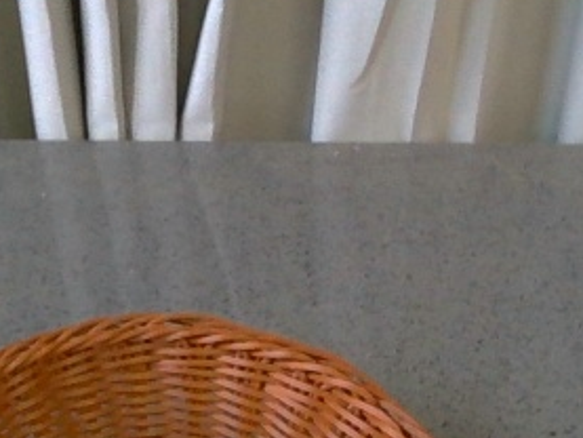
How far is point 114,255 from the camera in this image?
51.9cm

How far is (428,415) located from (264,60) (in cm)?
30.5

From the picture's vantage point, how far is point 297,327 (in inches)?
18.41

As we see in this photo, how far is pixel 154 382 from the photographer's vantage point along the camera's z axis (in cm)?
36.5

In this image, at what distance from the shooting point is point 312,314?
477 mm

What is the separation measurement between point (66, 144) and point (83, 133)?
18 millimetres

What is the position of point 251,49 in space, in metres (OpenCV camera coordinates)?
(-0.030, -0.123, 0.607)

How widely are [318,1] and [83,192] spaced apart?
0.707ft

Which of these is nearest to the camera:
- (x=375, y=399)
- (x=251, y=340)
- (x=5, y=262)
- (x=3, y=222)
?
(x=375, y=399)

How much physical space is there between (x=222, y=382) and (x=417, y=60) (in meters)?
0.32

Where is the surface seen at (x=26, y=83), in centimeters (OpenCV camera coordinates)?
(-20.9, -10.7, 64.5)

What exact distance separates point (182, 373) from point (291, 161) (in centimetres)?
28.5

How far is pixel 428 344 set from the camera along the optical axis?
459 millimetres

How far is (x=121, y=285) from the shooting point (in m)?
0.49

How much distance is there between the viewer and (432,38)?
579 millimetres

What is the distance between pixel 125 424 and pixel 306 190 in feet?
0.86

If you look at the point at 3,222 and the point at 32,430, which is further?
the point at 3,222

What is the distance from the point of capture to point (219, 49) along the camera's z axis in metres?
0.59

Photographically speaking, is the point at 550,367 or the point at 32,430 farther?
the point at 550,367

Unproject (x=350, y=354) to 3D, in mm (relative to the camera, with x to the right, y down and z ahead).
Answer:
(31, 72, 449)

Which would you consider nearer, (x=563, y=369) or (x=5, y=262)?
(x=563, y=369)

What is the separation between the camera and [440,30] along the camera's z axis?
0.58 metres

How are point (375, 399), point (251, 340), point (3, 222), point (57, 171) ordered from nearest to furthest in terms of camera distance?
point (375, 399), point (251, 340), point (3, 222), point (57, 171)
